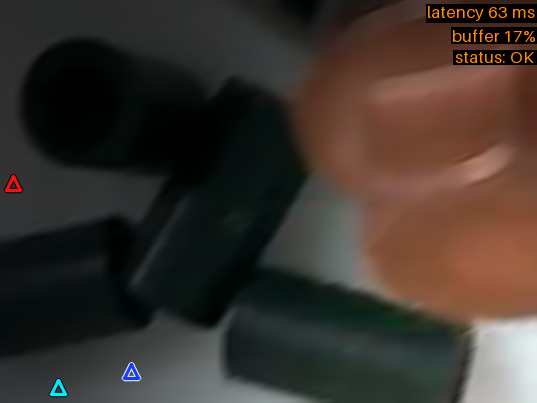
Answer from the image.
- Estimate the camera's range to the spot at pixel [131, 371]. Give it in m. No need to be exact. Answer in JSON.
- {"estimate_m": 0.27}
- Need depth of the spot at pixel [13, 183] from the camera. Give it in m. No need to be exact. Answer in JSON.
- {"estimate_m": 0.27}
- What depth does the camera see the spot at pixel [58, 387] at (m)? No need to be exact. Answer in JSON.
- {"estimate_m": 0.27}
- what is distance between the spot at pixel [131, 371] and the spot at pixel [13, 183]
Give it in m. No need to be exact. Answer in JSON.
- {"estimate_m": 0.07}
